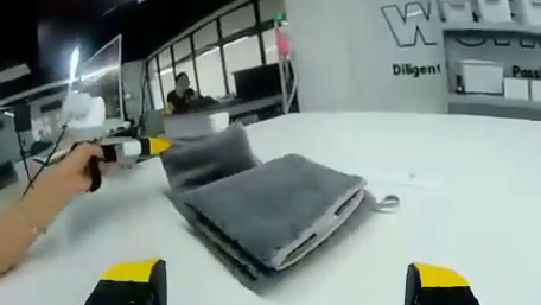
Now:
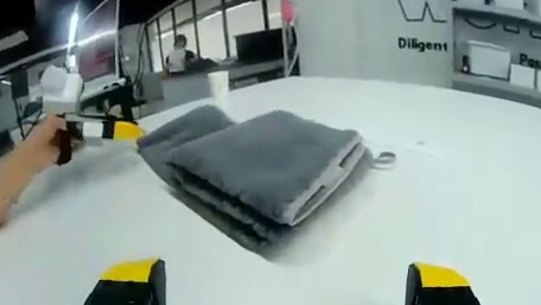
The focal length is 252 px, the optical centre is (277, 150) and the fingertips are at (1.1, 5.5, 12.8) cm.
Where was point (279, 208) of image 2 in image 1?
[267, 253]
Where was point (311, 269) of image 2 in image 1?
out of view
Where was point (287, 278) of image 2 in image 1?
out of view
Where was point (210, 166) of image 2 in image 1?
[217, 210]
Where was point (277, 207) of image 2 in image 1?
[265, 252]
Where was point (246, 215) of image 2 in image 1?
[243, 257]
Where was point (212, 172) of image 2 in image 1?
[218, 216]
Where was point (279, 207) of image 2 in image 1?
[268, 252]
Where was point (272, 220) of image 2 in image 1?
[261, 263]
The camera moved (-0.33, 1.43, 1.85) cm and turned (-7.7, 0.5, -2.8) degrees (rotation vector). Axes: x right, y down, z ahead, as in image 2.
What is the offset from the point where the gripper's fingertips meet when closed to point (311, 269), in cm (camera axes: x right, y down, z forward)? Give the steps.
Same point in image 1: out of view, so can't triangulate
Depth ≈ 16.1 cm
Right of the camera ≈ 2.4 cm
Down from the camera ≈ 8.3 cm
From the fingertips = (right, down, depth) − fingertips = (2.4, 8.3, 16.1) − (1.1, 5.5, 12.8) = (1.3, 2.8, 3.3) cm
Between the fingers? no
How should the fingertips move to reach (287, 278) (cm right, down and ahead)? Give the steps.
Same point in image 1: out of view, so can't triangulate
Depth ≈ 15.6 cm
Right of the camera ≈ 0.7 cm
Down from the camera ≈ 8.7 cm
From the fingertips = (right, down, depth) − fingertips = (0.7, 8.7, 15.6) − (1.1, 5.5, 12.8) = (-0.4, 3.2, 2.8) cm
Between the fingers? no
